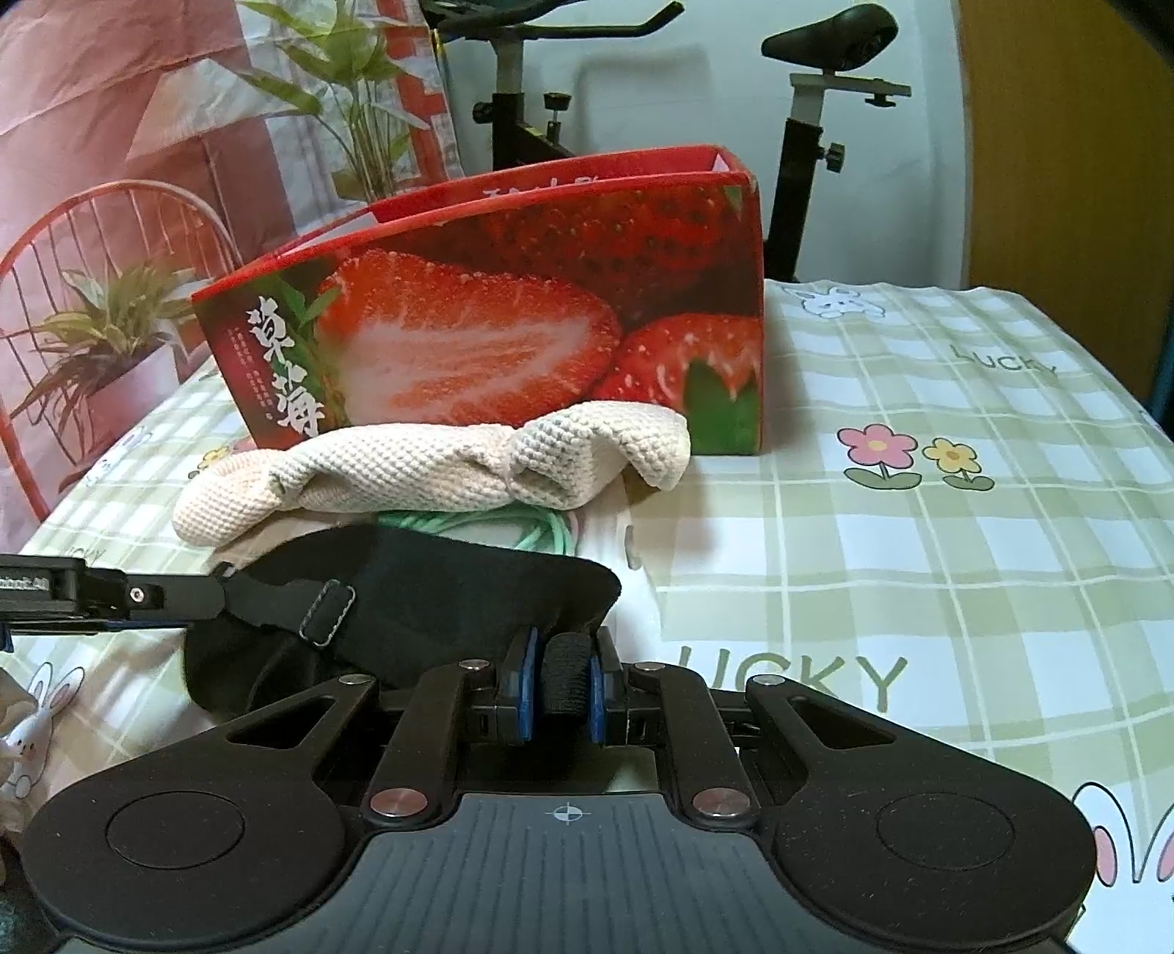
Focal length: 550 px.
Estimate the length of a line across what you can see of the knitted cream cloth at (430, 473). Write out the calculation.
Physical size ≈ 3.4 cm
Edges: (425, 424), (434, 510)
Size in pixels = √((434 - 425)² + (510 - 424)²) = 86 px
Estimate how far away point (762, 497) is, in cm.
22.0
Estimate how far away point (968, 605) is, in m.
0.15
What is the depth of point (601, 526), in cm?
22.5
